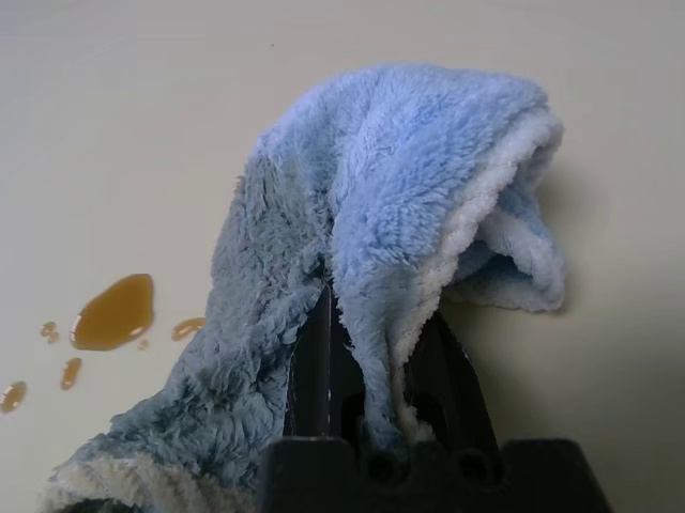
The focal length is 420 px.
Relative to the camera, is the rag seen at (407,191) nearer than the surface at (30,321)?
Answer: yes
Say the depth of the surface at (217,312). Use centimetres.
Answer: Looks like 11.1 centimetres.
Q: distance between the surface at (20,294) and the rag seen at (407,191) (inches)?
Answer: 8.0 inches or so.
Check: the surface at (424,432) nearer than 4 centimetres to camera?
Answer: no
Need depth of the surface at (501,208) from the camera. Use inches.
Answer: The camera is 4.1 inches from the surface at (501,208).
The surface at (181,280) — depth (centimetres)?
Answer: Around 16.4 centimetres.
